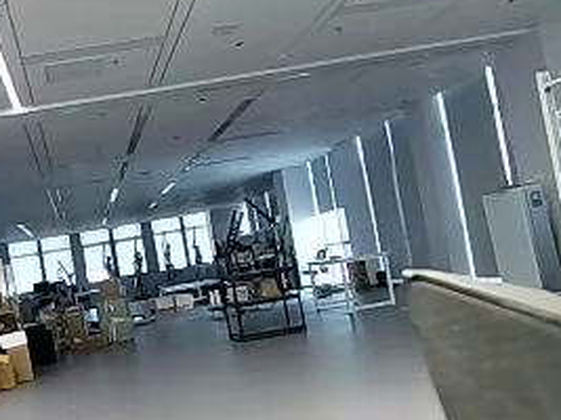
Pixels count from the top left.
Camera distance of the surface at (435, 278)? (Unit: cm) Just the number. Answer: 8.7
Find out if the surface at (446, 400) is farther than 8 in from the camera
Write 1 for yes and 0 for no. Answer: 0
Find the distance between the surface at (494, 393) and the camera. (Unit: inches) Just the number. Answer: 3.0
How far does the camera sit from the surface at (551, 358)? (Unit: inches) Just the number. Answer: 2.6
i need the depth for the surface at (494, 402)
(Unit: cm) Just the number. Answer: 7.6
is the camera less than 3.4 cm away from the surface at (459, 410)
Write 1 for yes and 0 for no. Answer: 0
